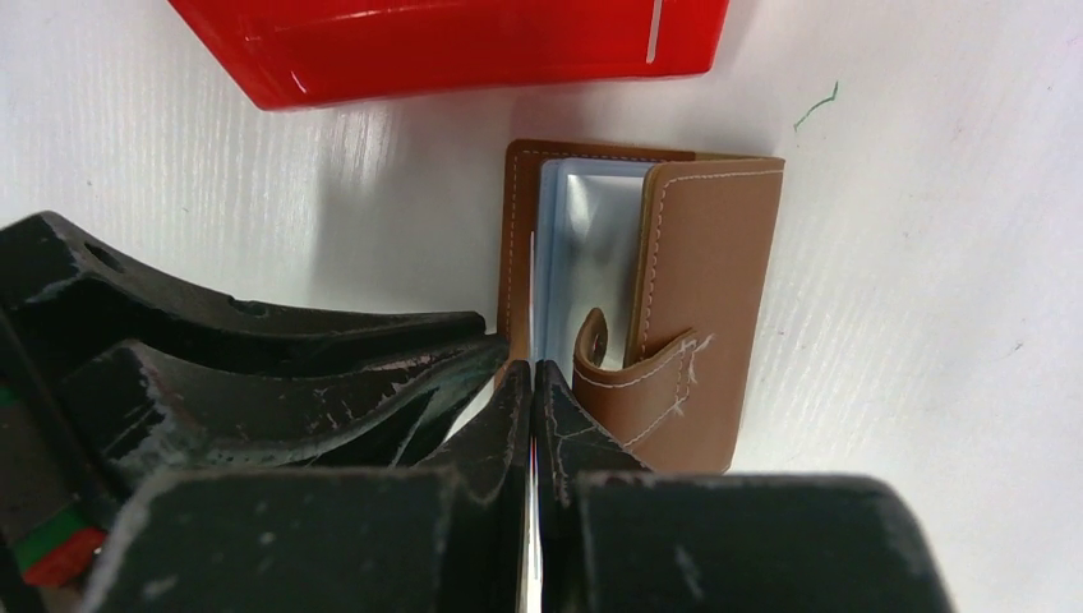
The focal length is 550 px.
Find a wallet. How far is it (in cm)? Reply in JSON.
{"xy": [591, 239], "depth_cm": 15.9}
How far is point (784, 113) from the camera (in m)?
0.165
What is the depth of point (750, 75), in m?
0.163
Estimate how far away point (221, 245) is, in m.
0.192
